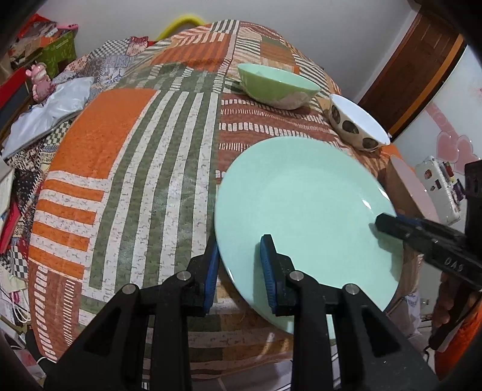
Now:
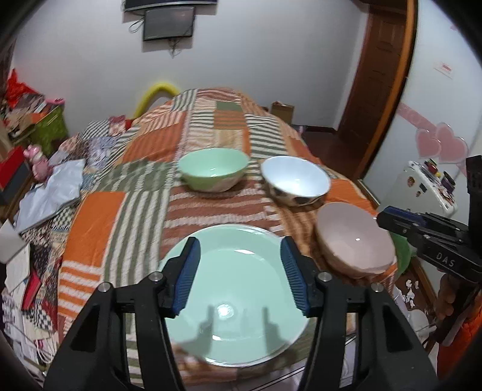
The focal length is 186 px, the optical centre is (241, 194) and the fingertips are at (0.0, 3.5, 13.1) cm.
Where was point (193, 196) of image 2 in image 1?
[253, 104]
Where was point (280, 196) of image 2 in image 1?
[349, 133]
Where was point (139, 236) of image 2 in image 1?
[177, 137]
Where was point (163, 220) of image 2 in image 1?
[216, 122]
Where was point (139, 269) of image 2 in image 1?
[178, 182]
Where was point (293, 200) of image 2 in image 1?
[361, 141]
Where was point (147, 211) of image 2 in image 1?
[189, 110]
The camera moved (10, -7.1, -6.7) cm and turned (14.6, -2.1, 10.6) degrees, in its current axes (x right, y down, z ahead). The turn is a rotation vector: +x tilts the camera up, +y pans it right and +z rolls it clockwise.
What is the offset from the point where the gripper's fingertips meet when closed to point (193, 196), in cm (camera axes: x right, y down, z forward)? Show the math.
In image 1: (253, 104)
Lens distortion: small
Corrected for the turn = (253, 104) rotated by (-14.6, 2.1, -10.6) degrees = (247, 156)
Shift in x = 247 - 193 = 54 px
Pixels from centre = 247 - 241 = 6 px
Depth = (focal length × move right - pixels from centre × move ahead) / shift = (186 × 10 - 6 × (-6.7)) / 54 = (1860 - (-40.2)) / 54 = 1900.2 / 54 = 35.2 cm
Right of the camera ≈ -9.4 cm
Down from the camera ≈ 0.4 cm
From the fingertips = (right, down, depth) - fingertips = (-9.4, 0.4, 35.2) - (0.0, 3.5, 13.1) = (-9.4, -3.1, 22.1) cm
Between the fingers? no
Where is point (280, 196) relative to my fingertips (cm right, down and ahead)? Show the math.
In image 1: (349, 133)
Lens distortion: too large to triangulate
Estimated depth ≈ 34.0 cm
Right of the camera ≈ 7.3 cm
Down from the camera ≈ 0.5 cm
From the fingertips = (right, down, depth) - fingertips = (7.3, 0.5, 34.0) - (0.0, 3.5, 13.1) = (7.3, -3.0, 20.9) cm
Between the fingers? no
